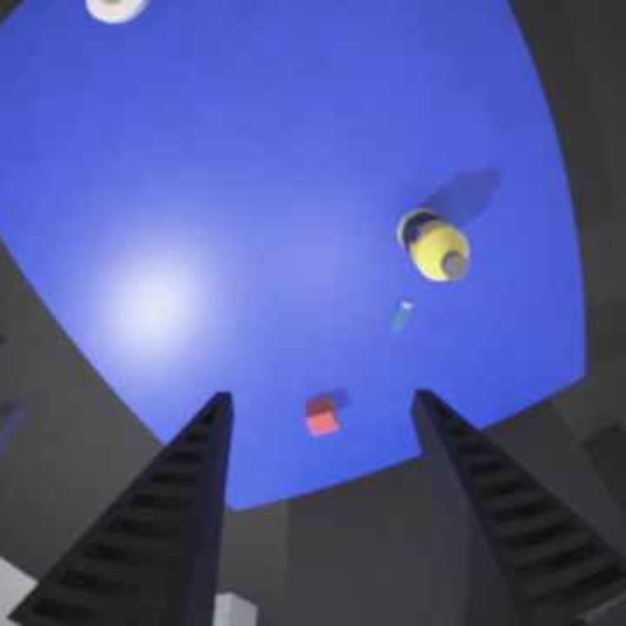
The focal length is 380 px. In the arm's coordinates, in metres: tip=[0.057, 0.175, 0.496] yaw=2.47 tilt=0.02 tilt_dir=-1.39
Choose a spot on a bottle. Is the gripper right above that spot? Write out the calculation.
Bottle: at (433, 246)
Where the gripper would land: (302, 178)
Error right in the picture ≈ 0.146 m
Error up in the picture ≈ -0.052 m
Picture right, in the arm's axes = (cos(yaw), sin(yaw)) = (cos(2.47), sin(2.47)) = (-0.783, 0.622)
Picture up, in the arm's axes = (-sin(yaw), cos(yaw)) = (-0.622, -0.783)
Move = error right × picture right + error up × picture up = 0.146 × (-0.783, 0.622) + (-0.052) × (-0.622, -0.783) = (-0.082, 0.132) m
New position = tip + move = (0.057, 0.175) + (-0.082, 0.132) = (-0.025, 0.307) m
Length of the move = √((-0.082)² + 0.132²) = 0.155 m
Lined up (within 0.02 m)? 0.155 ≥ 0.02, so no
